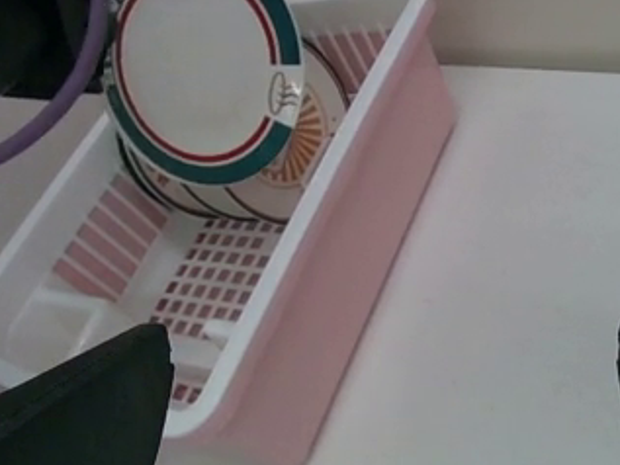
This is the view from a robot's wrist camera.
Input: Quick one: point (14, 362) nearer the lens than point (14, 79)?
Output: no
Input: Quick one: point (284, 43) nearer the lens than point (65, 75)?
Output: no
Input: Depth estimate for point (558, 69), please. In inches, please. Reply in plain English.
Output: 28.9 inches, roughly.
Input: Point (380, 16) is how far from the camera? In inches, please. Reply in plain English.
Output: Looks like 27.3 inches.
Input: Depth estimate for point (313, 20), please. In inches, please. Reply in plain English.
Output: Somewhere near 29.0 inches.
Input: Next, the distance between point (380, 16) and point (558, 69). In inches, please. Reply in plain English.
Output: I get 7.3 inches.
